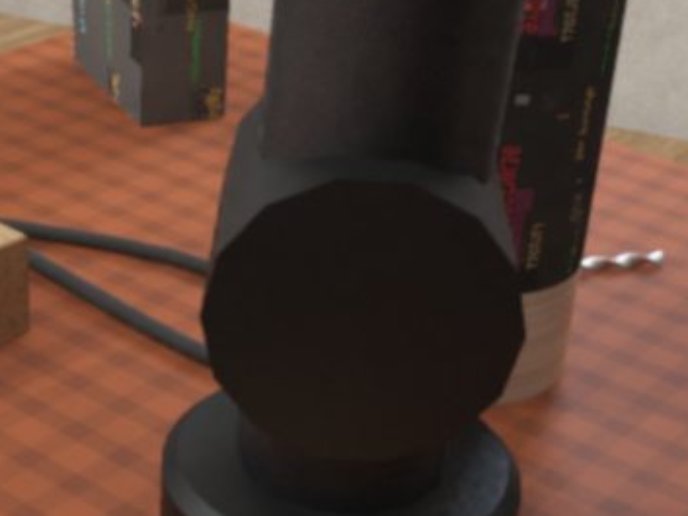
The surface at x=20, y=267 and the surface at x=583, y=487 are 19 centimeters apart.
The surface at x=209, y=20 and the surface at x=618, y=314 are 23 centimeters apart.
The surface at x=533, y=291 and the surface at x=332, y=51 are 17 centimeters apart.
The camera depth at the surface at x=316, y=92 is 34 centimeters.
The surface at x=332, y=51 appears at a camera distance of 33 centimeters.
Seen from the camera, the surface at x=533, y=291 lies at a depth of 49 centimeters.
